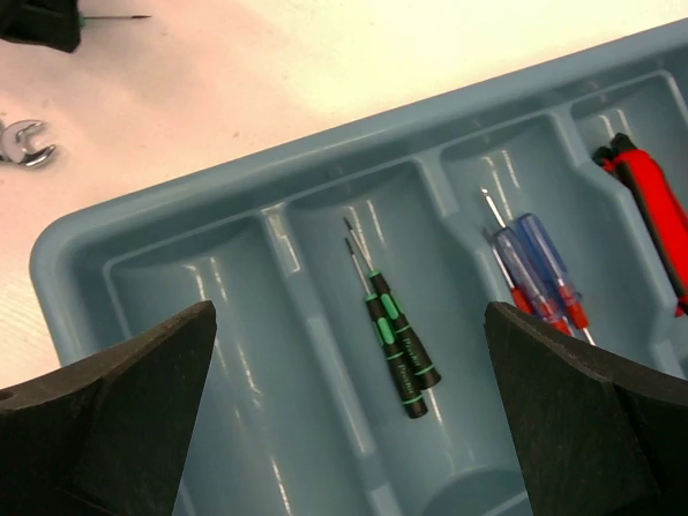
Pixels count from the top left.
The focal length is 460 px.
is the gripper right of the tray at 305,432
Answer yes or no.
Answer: Yes.
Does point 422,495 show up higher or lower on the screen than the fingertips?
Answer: In the frame, point 422,495 appears lower than the fingertips.
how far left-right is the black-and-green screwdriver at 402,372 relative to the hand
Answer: Something like 3.7cm right.
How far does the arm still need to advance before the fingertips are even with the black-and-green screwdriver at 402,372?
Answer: 7.1cm along the approach axis.
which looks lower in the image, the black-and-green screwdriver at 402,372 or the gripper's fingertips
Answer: The black-and-green screwdriver at 402,372 is lower in the image.
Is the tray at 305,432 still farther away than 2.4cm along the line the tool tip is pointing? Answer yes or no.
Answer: Yes.
